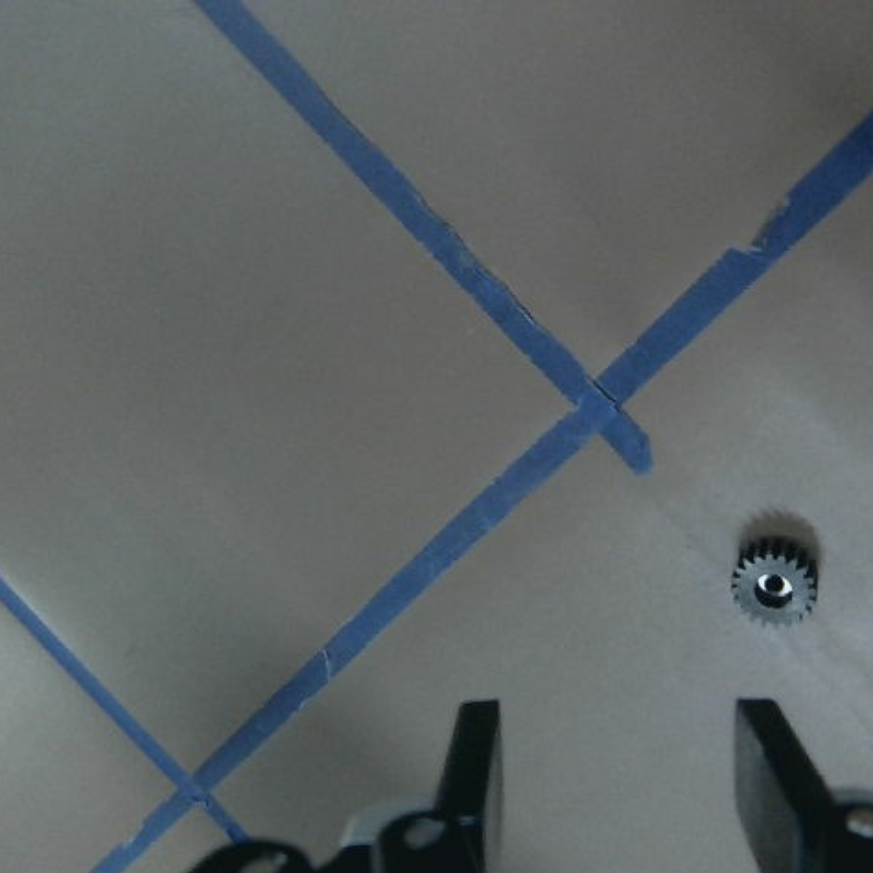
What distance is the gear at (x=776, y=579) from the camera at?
22.9 cm, roughly.
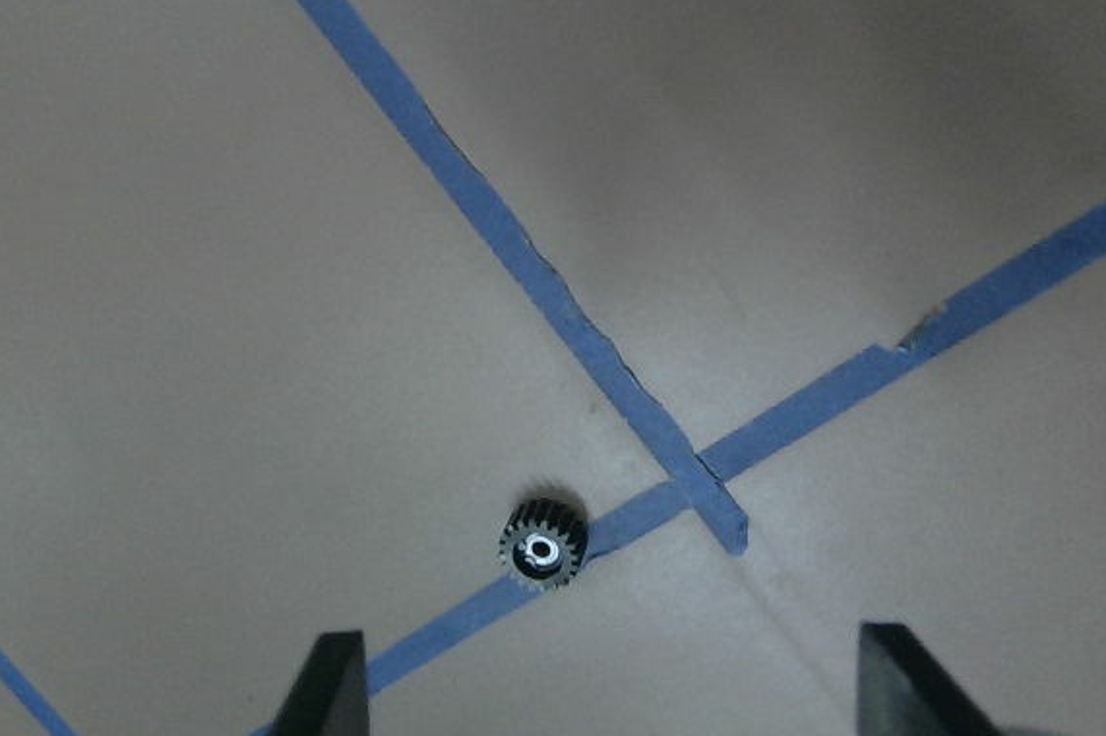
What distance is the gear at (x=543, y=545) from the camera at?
23.4 cm, roughly.
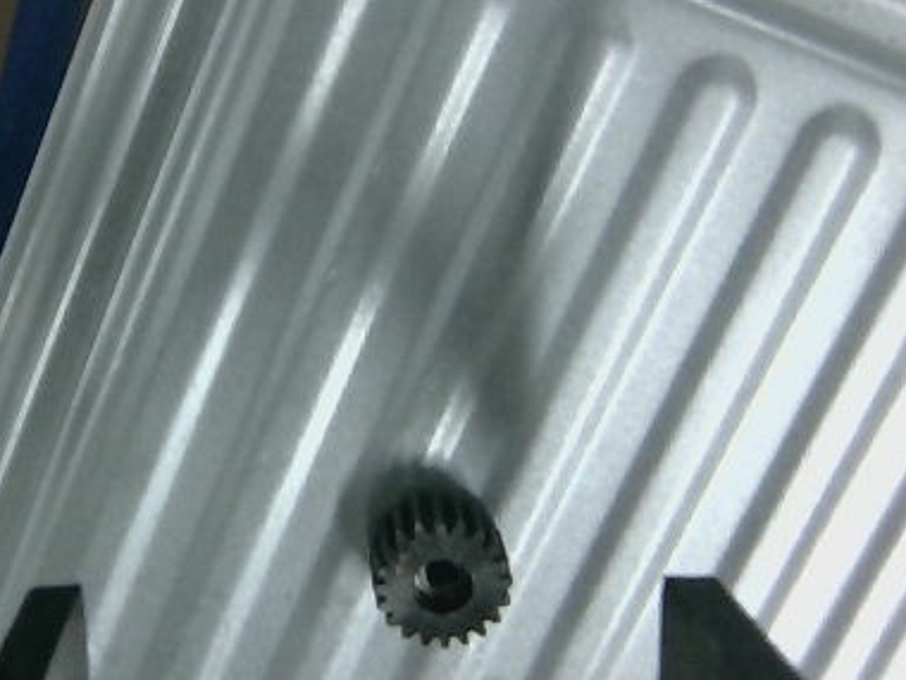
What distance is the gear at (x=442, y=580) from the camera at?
17.0 cm, roughly.
